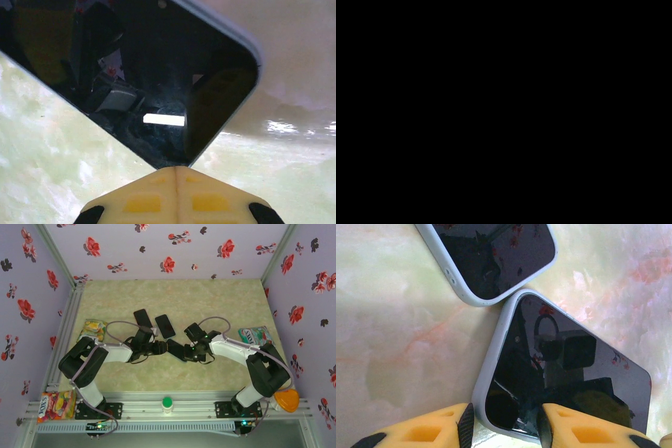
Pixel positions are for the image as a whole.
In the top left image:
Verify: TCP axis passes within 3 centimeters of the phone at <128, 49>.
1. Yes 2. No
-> 2
